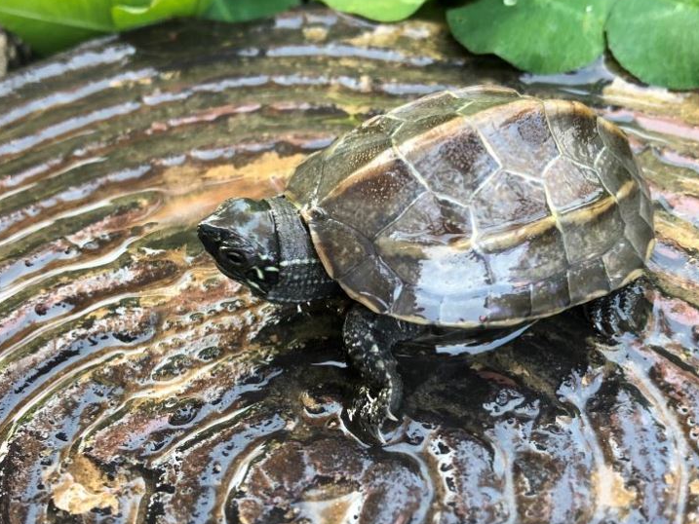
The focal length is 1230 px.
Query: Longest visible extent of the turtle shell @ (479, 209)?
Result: I make the turtle shell @ (479, 209) about 58mm.
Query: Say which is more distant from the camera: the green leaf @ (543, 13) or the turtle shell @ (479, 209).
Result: Looks like the green leaf.
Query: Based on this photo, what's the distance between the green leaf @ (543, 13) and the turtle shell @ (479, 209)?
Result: Looks like 66mm.
